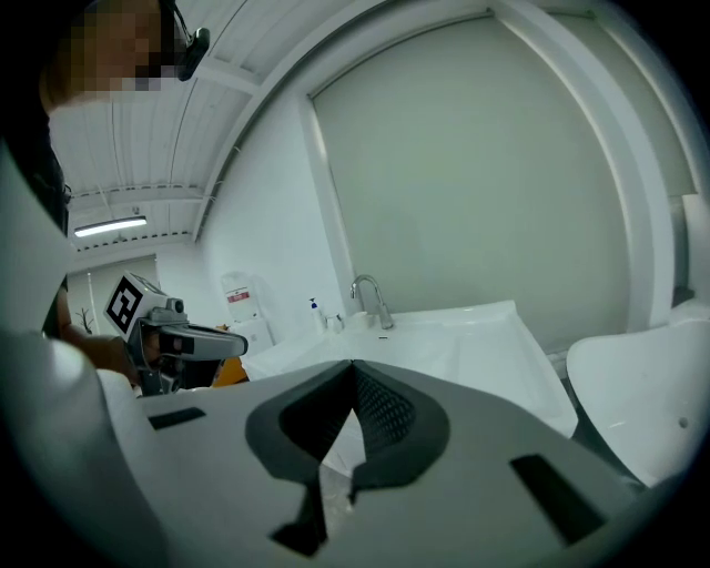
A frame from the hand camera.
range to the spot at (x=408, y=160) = 28.4in.
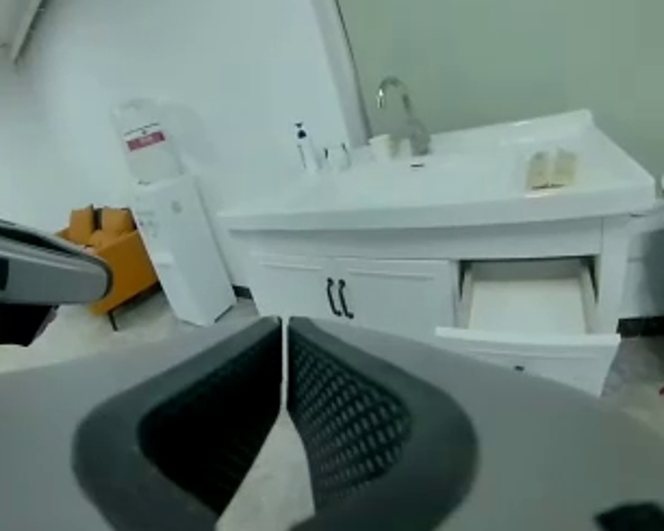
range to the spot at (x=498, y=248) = 24.8in.
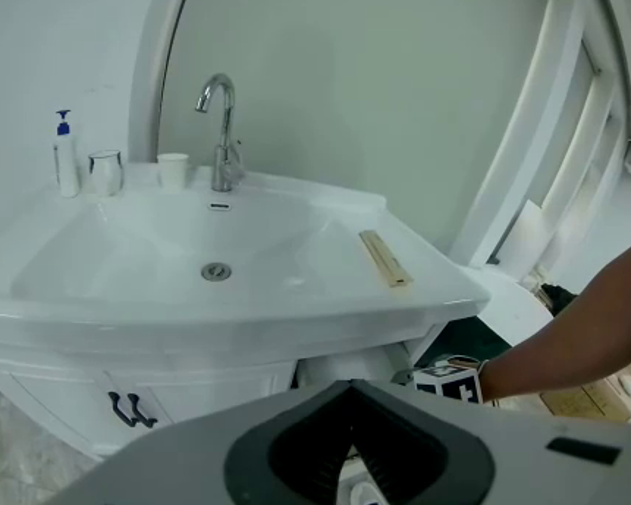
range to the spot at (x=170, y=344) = 7.9in.
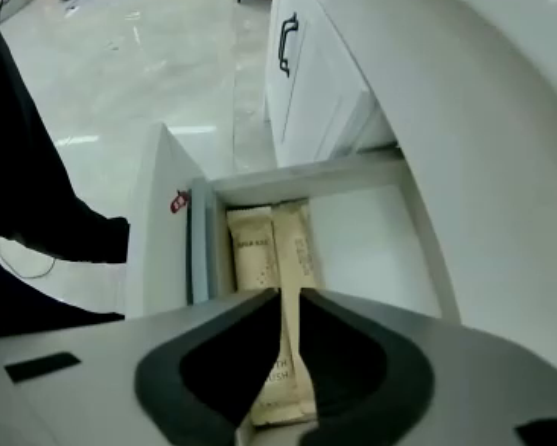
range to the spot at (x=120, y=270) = 33.0in.
